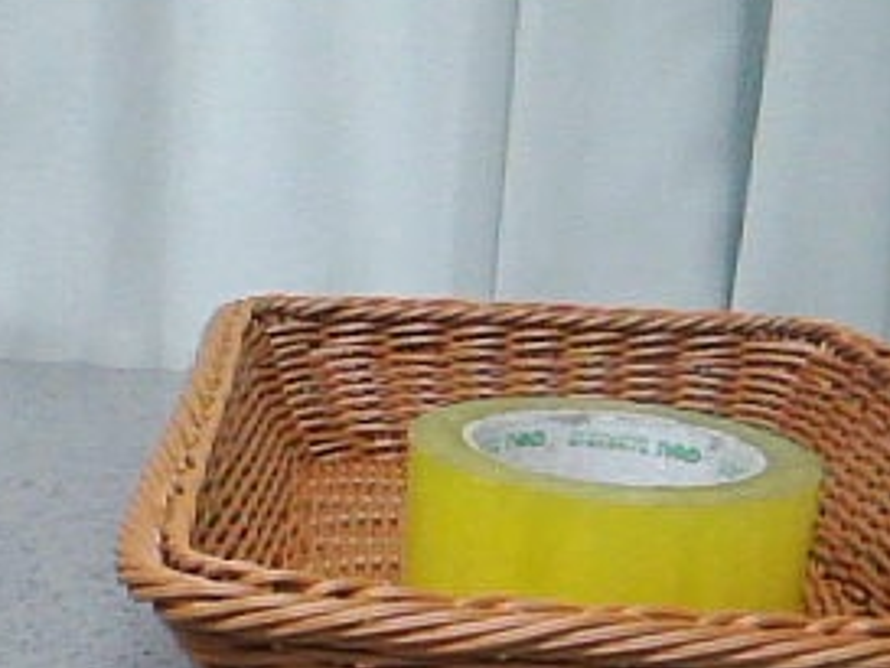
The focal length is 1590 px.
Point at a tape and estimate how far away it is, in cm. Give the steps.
Position in the image: (591, 500)
Edges: (409, 488), (816, 516)
Apparent span = sqrt((816 - 409)^2 + (516 - 488)^2) = 408 px
Real span: about 10.5 cm
Distance from the camera = focal length * real span / apparent span = 1590 * 10.5 / 408 = 40.9 cm
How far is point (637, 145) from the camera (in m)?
0.752
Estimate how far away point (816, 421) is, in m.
0.580
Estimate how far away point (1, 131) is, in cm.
74.4
